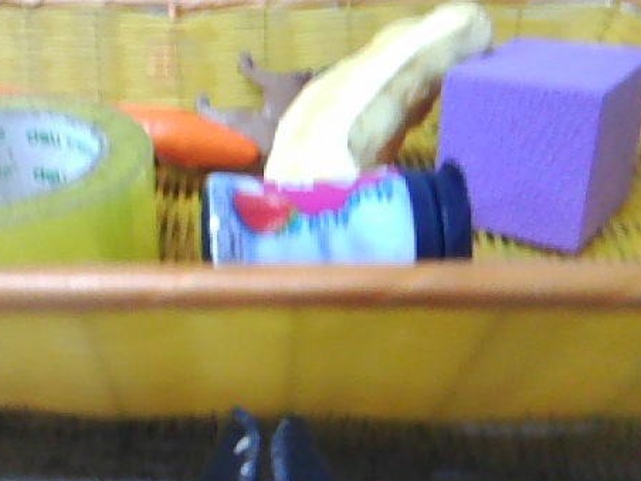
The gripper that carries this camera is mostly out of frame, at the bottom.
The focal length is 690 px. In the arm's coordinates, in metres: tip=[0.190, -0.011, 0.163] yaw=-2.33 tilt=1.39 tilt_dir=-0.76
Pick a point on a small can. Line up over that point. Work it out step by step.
Small can: pixel (331, 220)
Going straight down, the gripper lands: below the image
Offset right in the image ~ 0.022 m
Offset up in the image ~ 0.098 m
Image right, in the arm's axes = (cos(yaw), sin(yaw)) = (cos(-2.33), sin(-2.33)) = (-0.688, -0.725)
Image up, in the arm's axes = (-sin(yaw), cos(yaw)) = (0.725, -0.688)
Move = offset right * image right + offset up * image up = 0.022 * (-0.688, -0.725) + 0.098 * (0.725, -0.688) = (0.056, -0.083) m
Goal = tip + move = (0.190, -0.011) + (0.056, -0.083) = (0.246, -0.094) m
Distance to move = sqrt(0.056**2 + (-0.083)**2) = 0.100 m
Lined up already (within 0.02 m)? 0.100 >= 0.02, so no
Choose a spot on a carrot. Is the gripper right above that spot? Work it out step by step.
Carrot: pixel (182, 135)
Going straight down, the gripper lands: below the image
Offset right in the image ~ -0.031 m
Offset up in the image ~ 0.209 m
Image right, in the arm's axes = (cos(yaw), sin(yaw)) = (cos(-2.33), sin(-2.33)) = (-0.688, -0.725)
Image up, in the arm's axes = (-sin(yaw), cos(yaw)) = (0.725, -0.688)
Move = offset right * image right + offset up * image up = -0.031 * (-0.688, -0.725) + 0.209 * (0.725, -0.688) = (0.173, -0.121) m
Goal = tip + move = (0.190, -0.011) + (0.173, -0.121) = (0.363, -0.132) m
Distance to move = sqrt(0.173**2 + (-0.121)**2) = 0.211 m
Lined up (within 0.02 m)? 0.211 >= 0.02, so no
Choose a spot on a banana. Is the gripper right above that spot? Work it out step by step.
Banana: pixel (375, 88)
Going straight down, the gripper lands: below the image
Offset right in the image ~ 0.051 m
Offset up in the image ~ 0.202 m
Image right, in the arm's axes = (cos(yaw), sin(yaw)) = (cos(-2.33), sin(-2.33)) = (-0.688, -0.725)
Image up, in the arm's axes = (-sin(yaw), cos(yaw)) = (0.725, -0.688)
Move = offset right * image right + offset up * image up = 0.051 * (-0.688, -0.725) + 0.202 * (0.725, -0.688) = (0.111, -0.176) m
Goal = tip + move = (0.190, -0.011) + (0.111, -0.176) = (0.301, -0.187) m
Distance to move = sqrt(0.111**2 + (-0.176)**2) = 0.208 m
Lined up (within 0.02 m)? 0.208 >= 0.02, so no
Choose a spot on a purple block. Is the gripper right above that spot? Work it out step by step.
Purple block: pixel (542, 138)
Going straight down, the gripper lands: below the image
Offset right in the image ~ 0.105 m
Offset up in the image ~ 0.156 m
Image right, in the arm's axes = (cos(yaw), sin(yaw)) = (cos(-2.33), sin(-2.33)) = (-0.688, -0.725)
Image up, in the arm's axes = (-sin(yaw), cos(yaw)) = (0.725, -0.688)
Move = offset right * image right + offset up * image up = 0.105 * (-0.688, -0.725) + 0.156 * (0.725, -0.688) = (0.041, -0.183) m
Goal = tip + move = (0.190, -0.011) + (0.041, -0.183) = (0.231, -0.194) m
Distance to move = sqrt(0.041**2 + (-0.183)**2) = 0.188 m
Lined up (within 0.02 m)? 0.188 >= 0.02, so no
